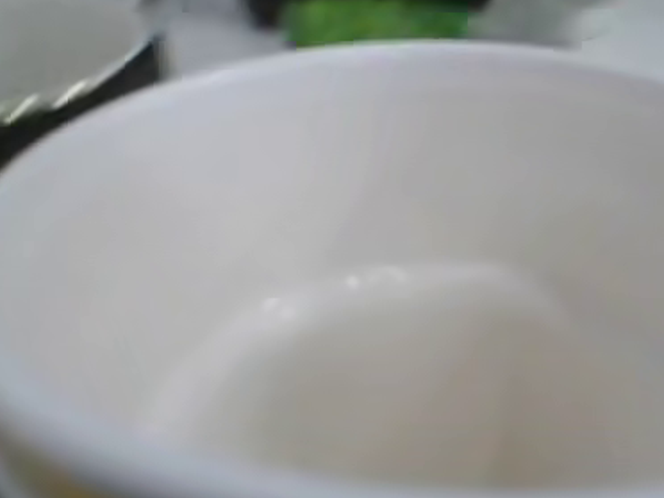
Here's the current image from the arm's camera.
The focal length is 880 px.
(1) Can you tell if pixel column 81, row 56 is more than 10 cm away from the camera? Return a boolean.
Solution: true
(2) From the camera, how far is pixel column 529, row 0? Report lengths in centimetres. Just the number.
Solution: 40.6
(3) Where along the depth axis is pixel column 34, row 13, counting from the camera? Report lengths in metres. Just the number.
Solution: 0.217
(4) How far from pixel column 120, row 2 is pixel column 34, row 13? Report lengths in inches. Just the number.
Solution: 1.0
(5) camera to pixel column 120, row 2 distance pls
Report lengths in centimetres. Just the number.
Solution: 20.6
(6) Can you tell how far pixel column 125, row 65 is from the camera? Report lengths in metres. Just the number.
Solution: 0.176
